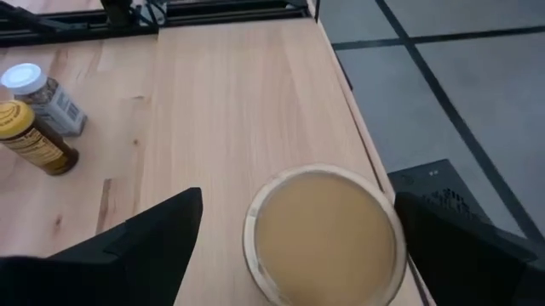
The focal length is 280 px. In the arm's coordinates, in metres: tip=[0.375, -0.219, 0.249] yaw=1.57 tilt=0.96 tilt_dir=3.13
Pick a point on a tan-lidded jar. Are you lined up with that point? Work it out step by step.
Tan-lidded jar: pixel (324, 234)
Spot straight below the gripper: (300, 201)
Error right in the picture ≈ 0.008 m
Error up in the picture ≈ -0.013 m
Picture right, in the arm's axes = (cos(yaw), sin(yaw)) = (cos(1.57), sin(1.57)) = (0.001, 1.000)
Picture up, in the arm's axes = (-sin(yaw), cos(yaw)) = (-1.000, 0.001)
Move = error right * picture right + error up * picture up = 0.008 * (0.001, 1.000) + (-0.013) * (-1.000, 0.001) = (0.013, 0.008) m
Target = tip + move = (0.375, -0.219) + (0.013, 0.008) = (0.388, -0.211) m
Distance to move = sqrt(0.013^2 + 0.008^2) = 0.015 m
Lined up (within 0.02 m)? 0.015 < 0.02, so yes
